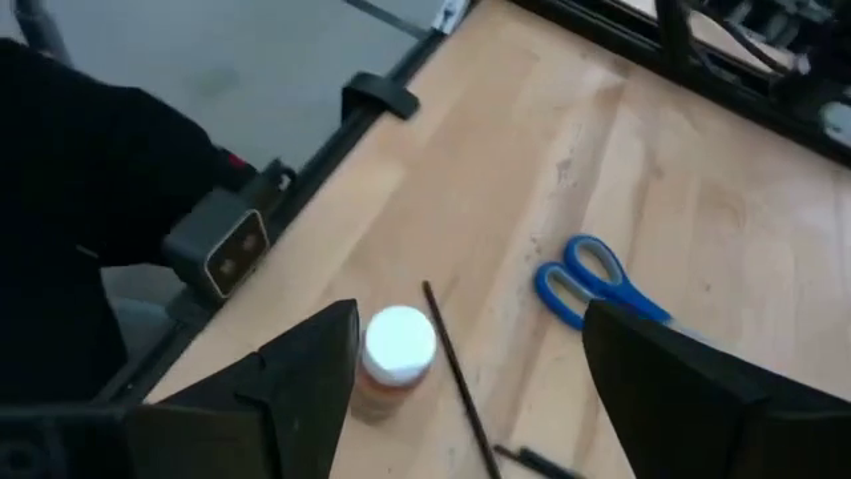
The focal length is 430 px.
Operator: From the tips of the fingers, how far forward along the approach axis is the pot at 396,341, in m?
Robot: 0.039 m
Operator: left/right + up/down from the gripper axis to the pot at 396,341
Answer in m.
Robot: left 0.022 m, down 0.034 m
